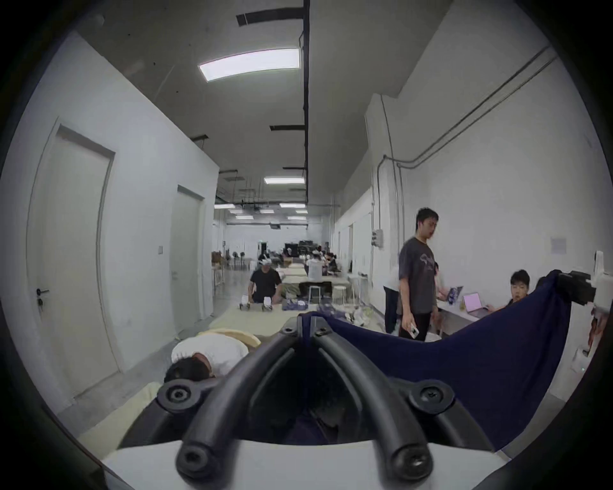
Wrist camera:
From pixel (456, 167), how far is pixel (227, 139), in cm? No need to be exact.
about 670 cm
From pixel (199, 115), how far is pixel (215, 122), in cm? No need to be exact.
about 60 cm
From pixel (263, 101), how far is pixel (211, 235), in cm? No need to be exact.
about 374 cm
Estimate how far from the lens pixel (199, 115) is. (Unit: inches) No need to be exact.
about 151 in
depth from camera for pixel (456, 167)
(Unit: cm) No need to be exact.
about 199 cm
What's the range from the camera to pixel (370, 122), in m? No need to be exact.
about 3.93 m
